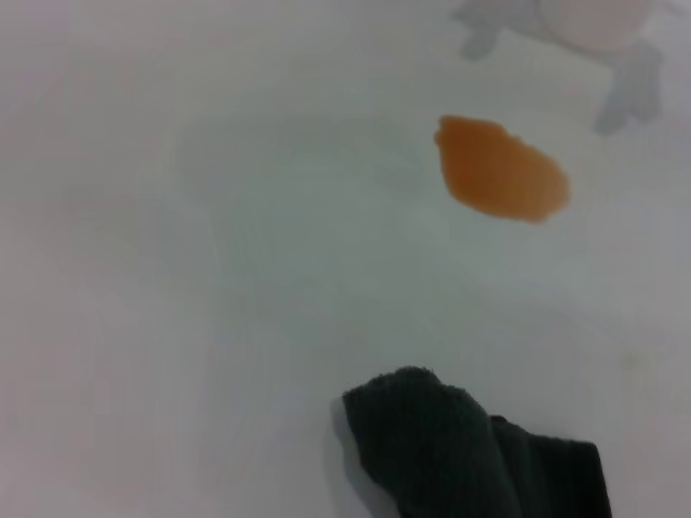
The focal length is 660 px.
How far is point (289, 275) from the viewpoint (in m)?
0.25

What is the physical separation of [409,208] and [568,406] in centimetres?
9.6

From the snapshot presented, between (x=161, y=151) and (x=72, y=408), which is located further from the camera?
(x=161, y=151)

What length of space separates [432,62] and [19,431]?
232 mm

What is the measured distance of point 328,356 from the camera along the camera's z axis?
23.1cm

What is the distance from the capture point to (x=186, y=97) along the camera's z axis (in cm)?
28.4

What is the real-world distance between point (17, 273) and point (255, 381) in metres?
0.09

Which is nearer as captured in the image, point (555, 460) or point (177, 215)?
point (555, 460)

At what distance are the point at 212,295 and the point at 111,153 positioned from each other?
0.250 feet

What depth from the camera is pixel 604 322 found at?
0.826 feet

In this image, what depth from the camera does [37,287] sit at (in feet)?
0.76

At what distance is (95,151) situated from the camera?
264mm

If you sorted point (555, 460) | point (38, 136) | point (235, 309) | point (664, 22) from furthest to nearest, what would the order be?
point (664, 22) > point (38, 136) > point (235, 309) > point (555, 460)

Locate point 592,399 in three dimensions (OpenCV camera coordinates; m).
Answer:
(0.090, 0.049, 0.235)

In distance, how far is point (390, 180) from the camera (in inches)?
10.81

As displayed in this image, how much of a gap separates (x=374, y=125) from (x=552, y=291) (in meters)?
0.10

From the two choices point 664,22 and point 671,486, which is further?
point 664,22

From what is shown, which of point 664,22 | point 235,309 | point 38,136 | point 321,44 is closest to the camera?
point 235,309

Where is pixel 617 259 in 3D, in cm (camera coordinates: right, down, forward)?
(11.2, -0.1, 26.7)

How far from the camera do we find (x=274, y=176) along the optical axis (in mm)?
269

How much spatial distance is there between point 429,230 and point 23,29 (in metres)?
0.20

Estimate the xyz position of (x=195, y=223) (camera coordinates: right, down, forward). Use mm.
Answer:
(-55, -15, 253)

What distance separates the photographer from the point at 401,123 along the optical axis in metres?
0.29
